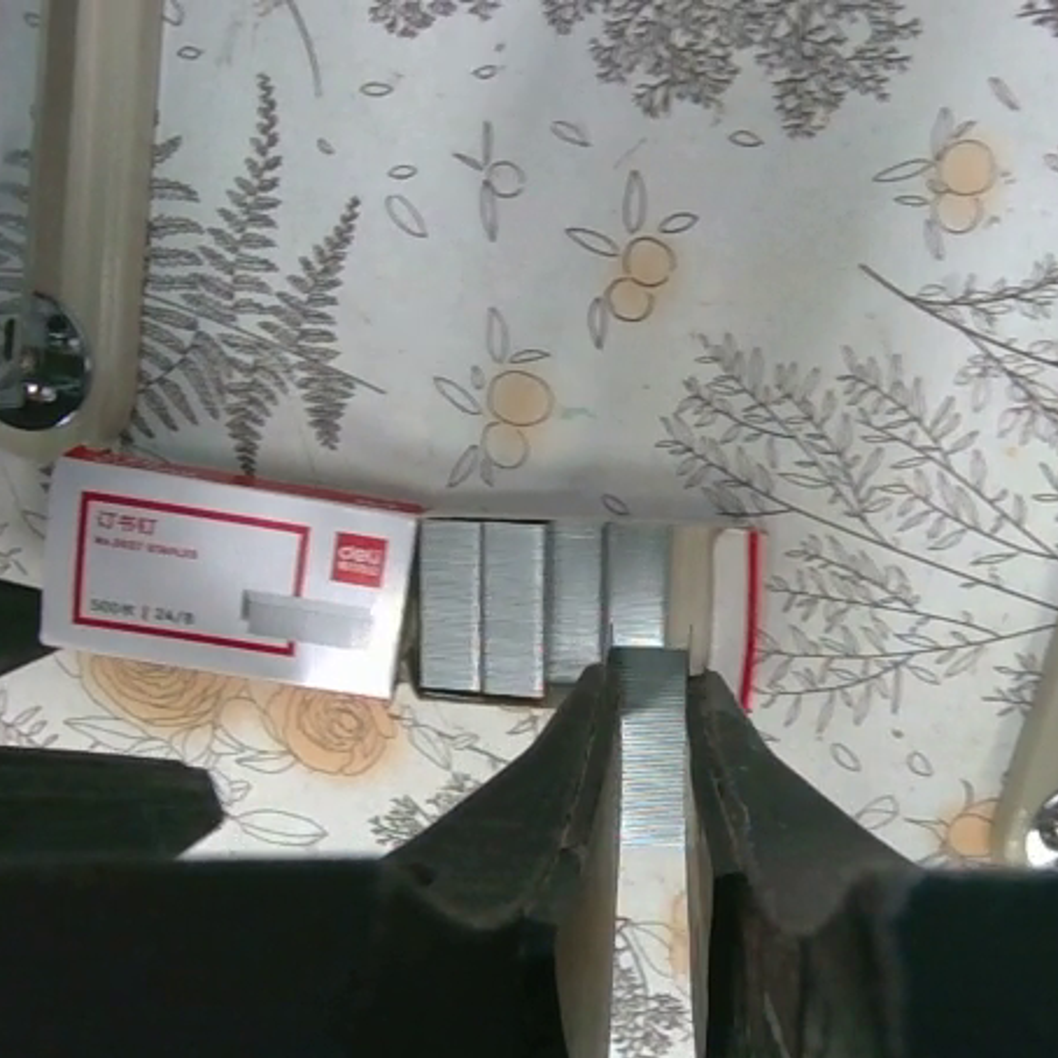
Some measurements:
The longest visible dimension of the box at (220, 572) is 6.8 centimeters.
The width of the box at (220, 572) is 4.0 centimeters.
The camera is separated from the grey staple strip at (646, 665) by 15.1 centimeters.
